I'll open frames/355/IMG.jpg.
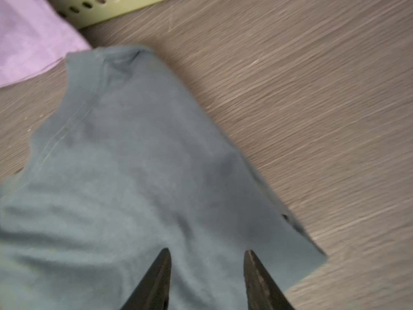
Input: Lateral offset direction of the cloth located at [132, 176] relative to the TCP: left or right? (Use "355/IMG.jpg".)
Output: left
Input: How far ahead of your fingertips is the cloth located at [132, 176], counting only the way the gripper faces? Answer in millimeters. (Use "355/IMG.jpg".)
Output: 78
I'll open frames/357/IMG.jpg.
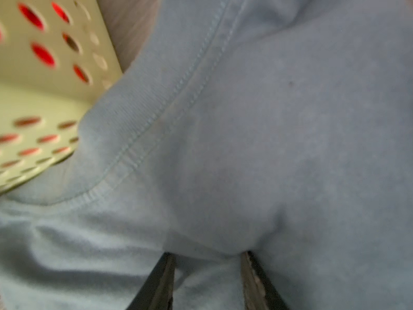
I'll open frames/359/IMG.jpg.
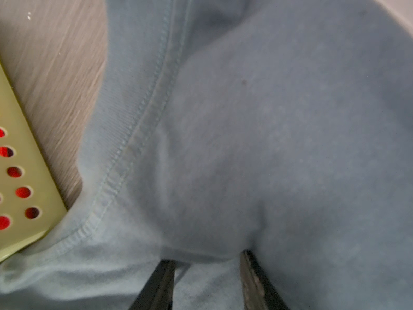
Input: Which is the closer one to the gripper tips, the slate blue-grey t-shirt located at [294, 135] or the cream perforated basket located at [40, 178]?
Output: slate blue-grey t-shirt
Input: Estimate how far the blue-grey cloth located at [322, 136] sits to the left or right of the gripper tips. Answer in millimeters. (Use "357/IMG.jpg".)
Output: right 52
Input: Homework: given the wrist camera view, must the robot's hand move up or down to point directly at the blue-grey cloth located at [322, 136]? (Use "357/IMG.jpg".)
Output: up
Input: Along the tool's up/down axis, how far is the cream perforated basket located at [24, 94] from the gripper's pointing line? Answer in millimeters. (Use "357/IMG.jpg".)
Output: up 79
